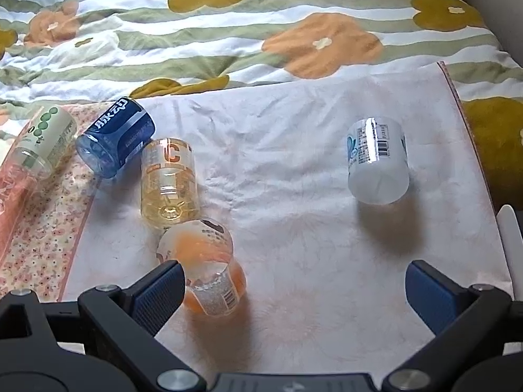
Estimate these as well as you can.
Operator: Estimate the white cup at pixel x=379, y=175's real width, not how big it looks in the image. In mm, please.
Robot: Approx. 56 mm
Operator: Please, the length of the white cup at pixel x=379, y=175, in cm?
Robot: Approx. 8.7 cm
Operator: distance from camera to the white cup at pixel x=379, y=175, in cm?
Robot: Approx. 36.3 cm
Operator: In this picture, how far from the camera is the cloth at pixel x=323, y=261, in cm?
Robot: Approx. 35.8 cm
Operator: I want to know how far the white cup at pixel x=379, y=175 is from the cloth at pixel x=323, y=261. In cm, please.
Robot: Approx. 9.6 cm
